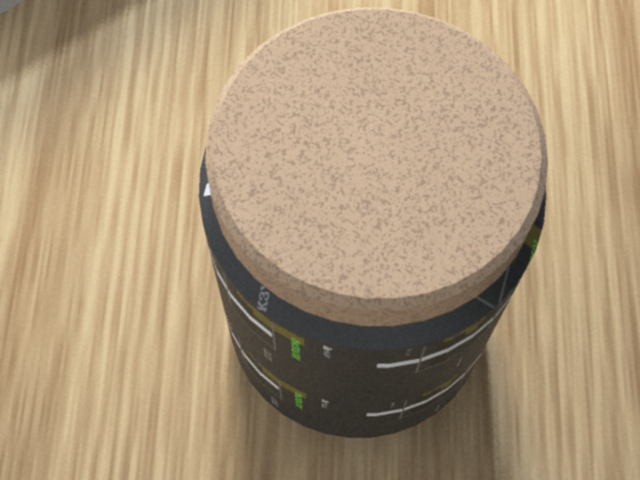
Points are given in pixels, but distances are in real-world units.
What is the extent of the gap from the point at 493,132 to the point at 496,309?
0.043 metres

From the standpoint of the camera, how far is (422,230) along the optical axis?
22.4 cm

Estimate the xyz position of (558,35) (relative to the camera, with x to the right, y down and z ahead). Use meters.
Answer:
(0.093, -0.080, 0.392)

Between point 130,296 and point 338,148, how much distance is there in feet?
0.465

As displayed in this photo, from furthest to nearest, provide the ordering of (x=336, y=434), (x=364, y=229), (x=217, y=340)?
(x=217, y=340) → (x=336, y=434) → (x=364, y=229)

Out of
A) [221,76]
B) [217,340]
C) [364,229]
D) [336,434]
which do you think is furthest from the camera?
[221,76]

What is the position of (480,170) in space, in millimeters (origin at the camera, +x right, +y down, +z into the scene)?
(37, -16, 230)

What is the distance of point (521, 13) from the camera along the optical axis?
1.299 feet

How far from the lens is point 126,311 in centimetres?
34.6

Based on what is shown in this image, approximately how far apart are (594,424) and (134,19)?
23.0cm

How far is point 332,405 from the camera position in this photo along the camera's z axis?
0.943 ft

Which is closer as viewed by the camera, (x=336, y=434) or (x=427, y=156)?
(x=427, y=156)

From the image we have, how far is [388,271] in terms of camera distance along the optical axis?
0.721ft

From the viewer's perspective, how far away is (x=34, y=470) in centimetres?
32.4

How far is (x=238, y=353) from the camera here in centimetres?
31.7

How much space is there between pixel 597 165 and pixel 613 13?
0.227 feet

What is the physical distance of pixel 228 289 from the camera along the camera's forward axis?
252mm

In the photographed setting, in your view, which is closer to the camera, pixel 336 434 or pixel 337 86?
pixel 337 86

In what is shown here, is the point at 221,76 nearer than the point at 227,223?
No

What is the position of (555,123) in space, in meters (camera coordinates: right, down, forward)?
(0.089, -0.044, 0.376)

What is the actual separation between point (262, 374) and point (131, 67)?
14.9cm

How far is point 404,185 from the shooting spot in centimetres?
22.8

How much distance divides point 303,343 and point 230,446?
0.328 feet
